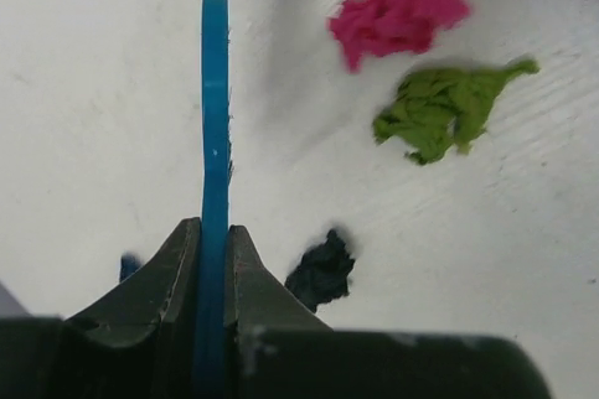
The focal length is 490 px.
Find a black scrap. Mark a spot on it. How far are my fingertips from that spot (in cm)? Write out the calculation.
Where the fingertips would meet: pixel (215, 235), depth ~ 14.9 cm
Black scrap: pixel (318, 279), depth ~ 29.6 cm
Ahead = object depth - fingertip depth = 29.6 - 14.9 = 14.7 cm
Right of the fingertips ~ 5.7 cm
Down from the fingertips ~ 4.4 cm
Distance = sqrt(ahead**2 + right**2 + down**2) = sqrt(14.7**2 + 5.7**2 + 4.4**2) = 16.4 cm
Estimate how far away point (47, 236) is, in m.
0.40
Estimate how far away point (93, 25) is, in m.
0.30
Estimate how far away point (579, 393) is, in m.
0.28
